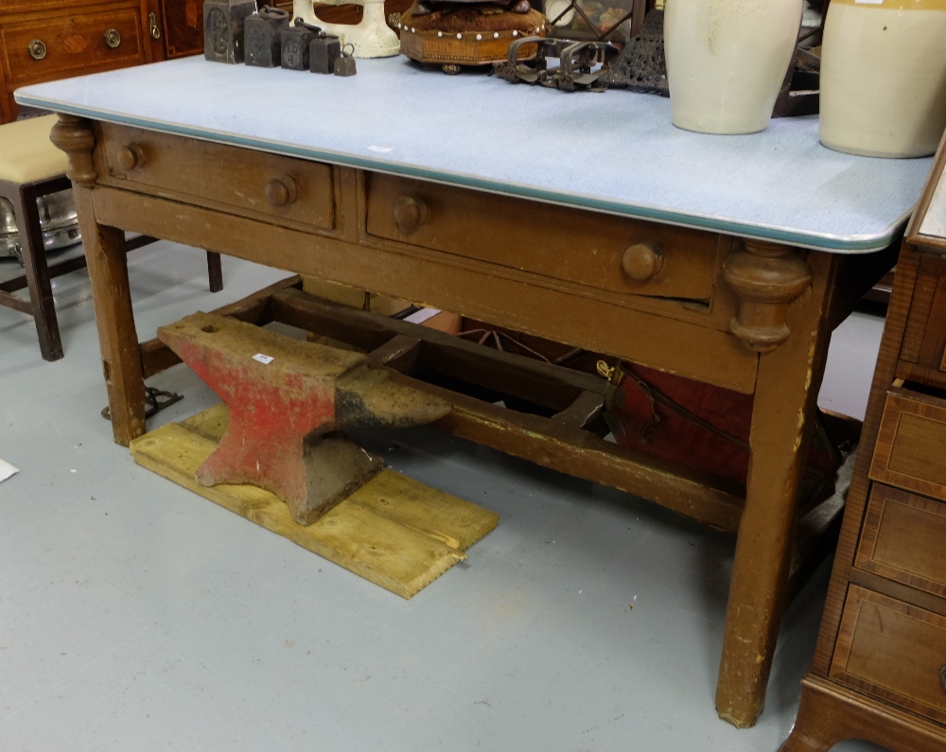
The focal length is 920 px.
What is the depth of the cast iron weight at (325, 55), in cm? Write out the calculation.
Edge pixels: (324, 33), (324, 74)
True size: about 9.0 cm
Size in pixels = 74 - 33 = 41 px
Depth = focal length * true size / size in pixels = 920 * 9.0 / 41 = 202.0 cm
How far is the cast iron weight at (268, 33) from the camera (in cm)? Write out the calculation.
Edge pixels: (266, 6), (266, 67)
True size: about 14.0 cm
Size in pixels = 67 - 6 = 61 px
Depth = focal length * true size / size in pixels = 920 * 14.0 / 61 = 211.1 cm
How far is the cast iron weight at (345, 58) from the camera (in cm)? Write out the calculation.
Edge pixels: (346, 44), (346, 76)
True size: about 7.0 cm
Size in pixels = 76 - 44 = 32 px
Depth = focal length * true size / size in pixels = 920 * 7.0 / 32 = 201.2 cm
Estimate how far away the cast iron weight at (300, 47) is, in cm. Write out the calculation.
Edge pixels: (300, 18), (300, 70)
True size: about 11.8 cm
Size in pixels = 70 - 18 = 52 px
Depth = focal length * true size / size in pixels = 920 * 11.8 / 52 = 208.8 cm
